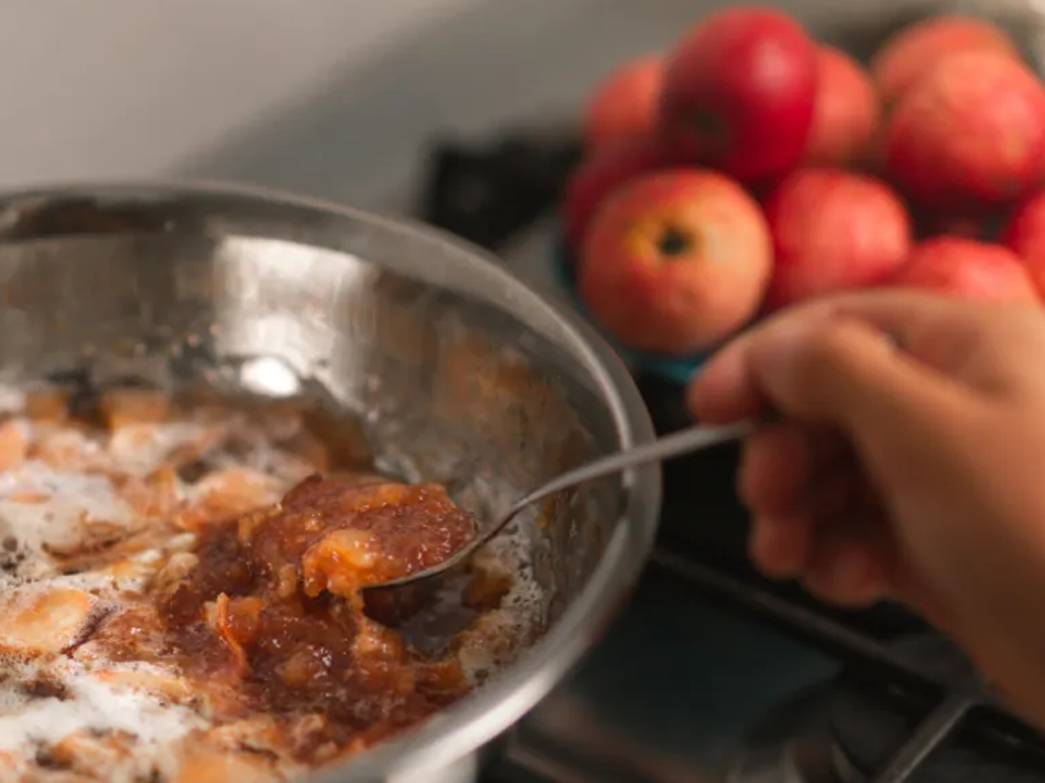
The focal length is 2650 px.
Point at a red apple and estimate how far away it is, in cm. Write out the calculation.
Pixel: (675, 260)
Edge pixels: (595, 316), (756, 206)
Span in the image = √((756 - 595)² + (316 - 206)²) = 195 px
True span ≈ 7.2 cm
Distance = focal length · true span / span in the image = 2650 · 7.2 / 195 = 97.8 cm
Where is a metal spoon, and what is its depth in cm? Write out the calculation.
Pixel: (578, 478)
Edge pixels: (362, 591), (754, 420)
Span in the image = √((754 - 362)² + (591 - 420)²) = 428 px
True span ≈ 12.1 cm
Distance = focal length · true span / span in the image = 2650 · 12.1 / 428 = 74.9 cm
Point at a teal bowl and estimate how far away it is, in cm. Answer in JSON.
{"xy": [691, 366], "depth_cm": 99.1}
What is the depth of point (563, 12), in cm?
129.2
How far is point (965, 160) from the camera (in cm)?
101.5
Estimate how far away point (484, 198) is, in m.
1.131
